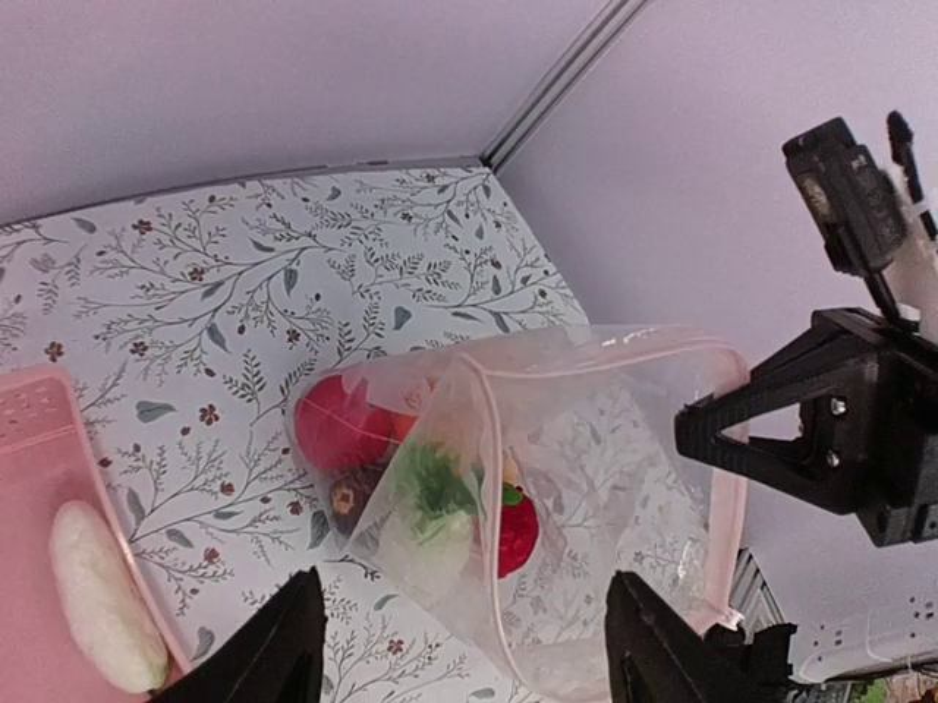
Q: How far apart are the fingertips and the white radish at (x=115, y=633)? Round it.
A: ~26 cm
